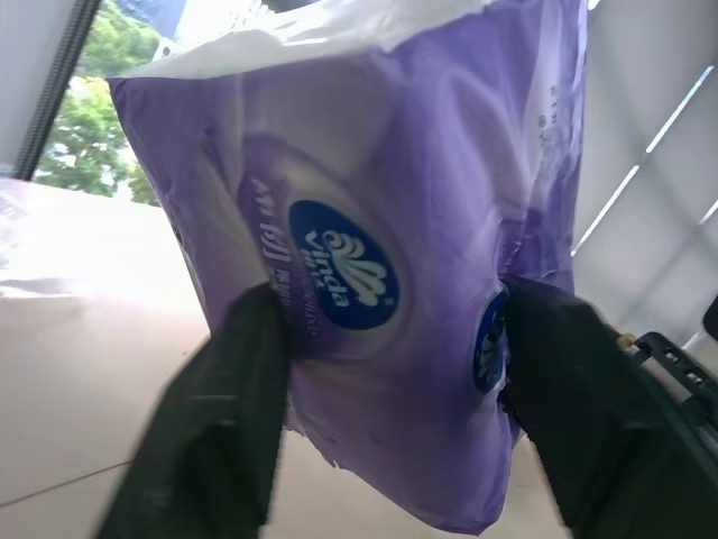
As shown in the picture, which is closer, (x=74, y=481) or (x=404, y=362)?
(x=404, y=362)

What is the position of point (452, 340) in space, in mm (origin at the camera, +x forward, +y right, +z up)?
(74, 16, -12)

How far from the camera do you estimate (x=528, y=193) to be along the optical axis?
87 mm

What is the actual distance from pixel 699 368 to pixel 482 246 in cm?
7.8

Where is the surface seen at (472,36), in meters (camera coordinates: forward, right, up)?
(0.064, 0.017, 0.034)

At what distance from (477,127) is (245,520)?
71 mm

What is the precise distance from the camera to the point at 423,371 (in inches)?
3.07

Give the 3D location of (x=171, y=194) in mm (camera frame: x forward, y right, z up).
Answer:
(99, -42, 17)

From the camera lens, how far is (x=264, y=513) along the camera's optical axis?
7.4 cm

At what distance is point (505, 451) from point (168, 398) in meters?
0.073

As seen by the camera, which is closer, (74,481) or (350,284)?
(350,284)

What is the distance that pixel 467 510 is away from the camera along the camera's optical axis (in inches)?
3.96

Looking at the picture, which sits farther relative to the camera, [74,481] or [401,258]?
[74,481]

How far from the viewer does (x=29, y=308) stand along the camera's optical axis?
1.070 feet

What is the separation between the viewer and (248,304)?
84 millimetres

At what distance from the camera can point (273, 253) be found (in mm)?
80

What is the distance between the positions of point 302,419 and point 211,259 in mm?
45

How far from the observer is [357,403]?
3.60 inches

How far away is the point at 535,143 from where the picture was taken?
0.086 metres

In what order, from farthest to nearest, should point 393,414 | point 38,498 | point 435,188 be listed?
point 38,498
point 393,414
point 435,188

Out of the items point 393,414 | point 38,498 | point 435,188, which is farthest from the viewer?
point 38,498

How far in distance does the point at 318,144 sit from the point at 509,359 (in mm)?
56
